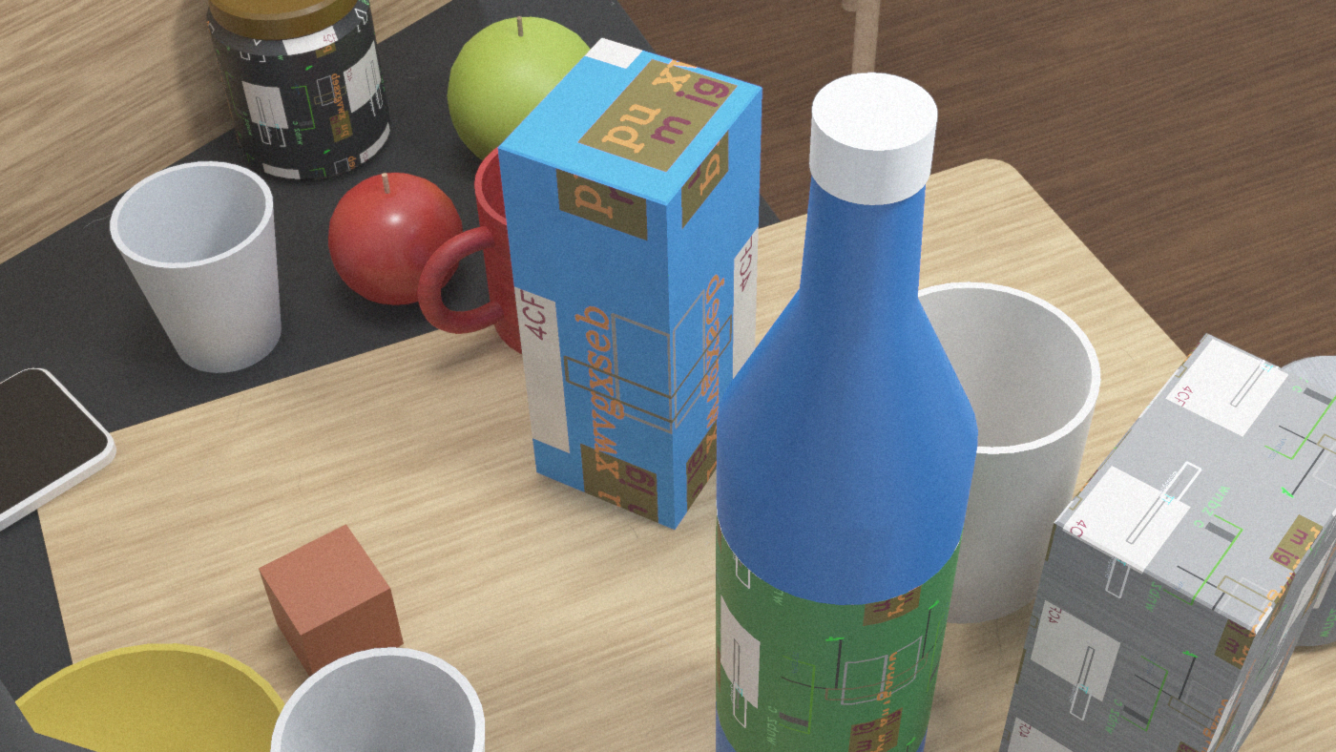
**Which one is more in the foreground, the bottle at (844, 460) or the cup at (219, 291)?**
bottle

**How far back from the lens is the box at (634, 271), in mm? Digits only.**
597

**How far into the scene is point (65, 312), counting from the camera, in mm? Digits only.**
795

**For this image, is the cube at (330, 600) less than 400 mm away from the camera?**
No

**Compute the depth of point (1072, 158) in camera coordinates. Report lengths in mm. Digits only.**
2224

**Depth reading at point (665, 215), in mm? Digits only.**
569

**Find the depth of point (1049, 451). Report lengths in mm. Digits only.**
593

